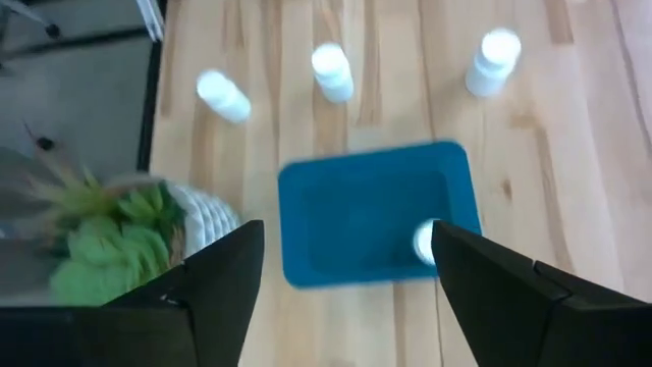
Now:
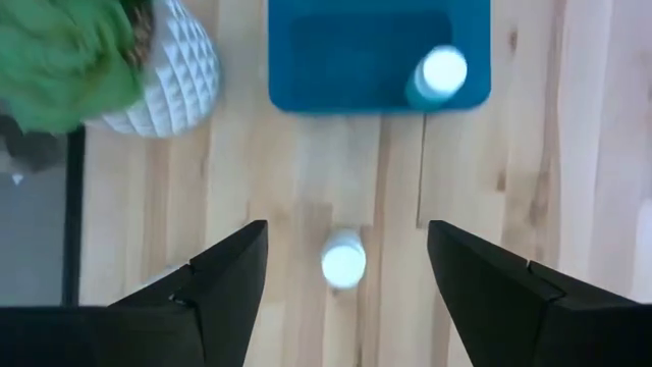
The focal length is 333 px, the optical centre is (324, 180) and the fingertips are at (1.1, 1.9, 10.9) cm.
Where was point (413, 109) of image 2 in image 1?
[424, 273]
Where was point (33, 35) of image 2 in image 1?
[97, 266]
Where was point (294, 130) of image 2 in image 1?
[311, 306]
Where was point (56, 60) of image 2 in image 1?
[111, 282]
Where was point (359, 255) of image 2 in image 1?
out of view
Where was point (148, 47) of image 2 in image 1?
[183, 243]
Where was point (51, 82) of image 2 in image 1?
[105, 299]
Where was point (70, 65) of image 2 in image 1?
[121, 284]
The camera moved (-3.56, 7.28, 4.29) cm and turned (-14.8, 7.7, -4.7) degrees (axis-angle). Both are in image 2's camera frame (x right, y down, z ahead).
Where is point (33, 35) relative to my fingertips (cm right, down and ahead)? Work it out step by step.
In image 1: (97, 266)
Lens distortion: small
With the camera's turn undone = (97, 266) rotated by (14.8, -7.7, 4.7) degrees = (29, 160)
Shift in y = 160 - 35 = 125 px
Pixels from centre = 160 - 180 = -20 px
Depth = (focal length · move down - pixels from centre · move ahead) / shift = (333 · 7.28 - (-20) · 4.29) / 125 = (2424.24 - (-85.8)) / 125 = 2510.04 / 125 = 20.1 cm
Right of the camera ≈ -17.8 cm
Down from the camera ≈ -8.9 cm
Offset = (right, down, depth) - fingertips = (-17.8, -8.9, 20.1) - (1.1, 1.9, 10.9) = (-18.9, -10.8, 9.2) cm
Would closing now pinch that exact spot? no
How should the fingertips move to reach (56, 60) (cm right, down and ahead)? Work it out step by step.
In image 1: (111, 282)
Lens distortion: small
With the camera's turn undone = (111, 282) rotated by (14.8, -7.7, 4.7) degrees = (47, 178)
Shift in y = 178 - 60 = 118 px
Pixels from centre = 178 - 180 = -2 px
Depth = (focal length · move down - pixels from centre · move ahead) / shift = (333 · 7.28 - (-2) · 4.29) / 118 = (2424.24 - (-8.58)) / 118 = 2432.82 / 118 = 20.6 cm
Right of the camera ≈ -16.8 cm
Down from the camera ≈ -7.5 cm
Offset = (right, down, depth) - fingertips = (-16.8, -7.5, 20.6) - (1.1, 1.9, 10.9) = (-17.9, -9.4, 9.7) cm
Would closing now pinch that exact spot? no
